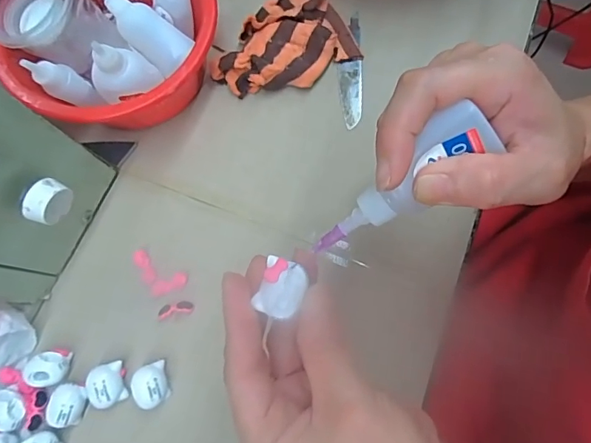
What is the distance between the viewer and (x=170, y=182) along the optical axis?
36.4cm

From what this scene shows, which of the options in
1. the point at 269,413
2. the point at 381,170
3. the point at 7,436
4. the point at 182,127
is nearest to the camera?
the point at 381,170

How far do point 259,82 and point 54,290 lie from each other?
21.1 centimetres

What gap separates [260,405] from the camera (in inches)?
8.23

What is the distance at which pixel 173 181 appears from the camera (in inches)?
14.35

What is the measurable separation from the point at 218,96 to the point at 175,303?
16.3cm

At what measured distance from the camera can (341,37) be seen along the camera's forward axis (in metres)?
0.381

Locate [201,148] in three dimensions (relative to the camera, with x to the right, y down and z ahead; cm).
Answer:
(-7.3, -5.8, 37.2)

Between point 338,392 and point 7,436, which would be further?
point 7,436

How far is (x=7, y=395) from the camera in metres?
0.328

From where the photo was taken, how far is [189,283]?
1.151ft

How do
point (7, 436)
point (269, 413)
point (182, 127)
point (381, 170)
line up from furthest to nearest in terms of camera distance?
point (182, 127) > point (7, 436) > point (269, 413) > point (381, 170)

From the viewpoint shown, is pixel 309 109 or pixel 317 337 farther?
pixel 309 109

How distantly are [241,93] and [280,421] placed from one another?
0.826ft

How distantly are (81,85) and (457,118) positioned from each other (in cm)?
28.1

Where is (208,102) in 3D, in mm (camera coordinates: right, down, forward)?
(-70, -98, 382)

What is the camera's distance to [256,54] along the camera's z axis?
14.60 inches

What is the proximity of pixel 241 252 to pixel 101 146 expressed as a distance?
5.39 inches

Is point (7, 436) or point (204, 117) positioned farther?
point (204, 117)

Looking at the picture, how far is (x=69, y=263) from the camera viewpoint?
357mm

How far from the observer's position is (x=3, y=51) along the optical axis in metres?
0.313

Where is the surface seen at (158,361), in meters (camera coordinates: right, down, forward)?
(-0.090, 0.091, 0.334)
